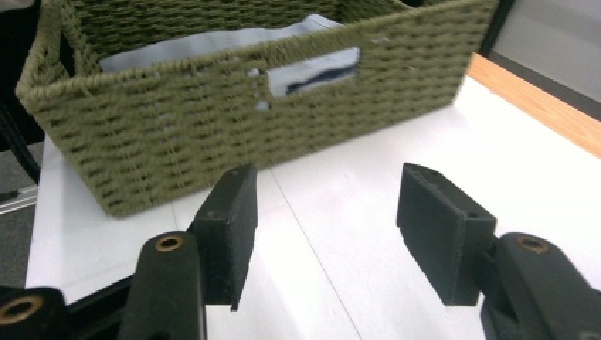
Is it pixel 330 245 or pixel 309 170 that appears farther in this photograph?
pixel 309 170

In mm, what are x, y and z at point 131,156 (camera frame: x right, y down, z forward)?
(-122, -9, 222)

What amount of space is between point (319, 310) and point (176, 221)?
135 mm

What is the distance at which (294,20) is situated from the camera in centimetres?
47.6

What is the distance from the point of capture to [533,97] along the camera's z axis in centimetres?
40.6

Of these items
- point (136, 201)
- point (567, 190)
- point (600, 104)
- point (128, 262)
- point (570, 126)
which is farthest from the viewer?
point (600, 104)

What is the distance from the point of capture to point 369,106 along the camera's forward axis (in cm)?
29.8

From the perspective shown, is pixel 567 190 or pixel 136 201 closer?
pixel 136 201

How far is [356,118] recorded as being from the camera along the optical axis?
0.982 ft

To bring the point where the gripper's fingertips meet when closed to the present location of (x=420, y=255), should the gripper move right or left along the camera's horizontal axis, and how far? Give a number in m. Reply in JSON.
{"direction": "right", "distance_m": 0.027}

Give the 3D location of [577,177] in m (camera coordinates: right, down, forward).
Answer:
(0.259, 0.008, 0.285)

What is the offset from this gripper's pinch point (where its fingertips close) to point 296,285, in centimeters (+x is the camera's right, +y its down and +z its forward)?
(-1.1, 7.6, 10.6)

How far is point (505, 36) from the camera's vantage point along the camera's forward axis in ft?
5.16

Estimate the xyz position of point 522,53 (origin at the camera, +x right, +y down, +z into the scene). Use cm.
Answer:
(111.1, -58.0, 152.6)

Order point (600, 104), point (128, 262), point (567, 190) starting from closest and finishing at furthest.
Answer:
point (128, 262), point (567, 190), point (600, 104)

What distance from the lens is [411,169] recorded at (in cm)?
9.7

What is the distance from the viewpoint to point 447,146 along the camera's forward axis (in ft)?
1.03

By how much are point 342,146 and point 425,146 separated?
0.09m

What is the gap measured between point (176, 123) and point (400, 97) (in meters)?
0.21

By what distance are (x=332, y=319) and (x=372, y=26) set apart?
217 mm

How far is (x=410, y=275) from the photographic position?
22.3 cm

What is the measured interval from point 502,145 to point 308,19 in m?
0.27

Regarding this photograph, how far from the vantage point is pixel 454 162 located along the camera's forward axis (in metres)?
0.30

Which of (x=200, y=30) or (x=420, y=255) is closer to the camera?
(x=420, y=255)

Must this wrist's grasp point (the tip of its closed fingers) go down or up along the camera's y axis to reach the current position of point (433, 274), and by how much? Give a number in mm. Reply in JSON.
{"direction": "down", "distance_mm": 22}

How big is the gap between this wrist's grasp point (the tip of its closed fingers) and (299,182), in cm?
17.0

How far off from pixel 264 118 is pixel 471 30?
0.22m
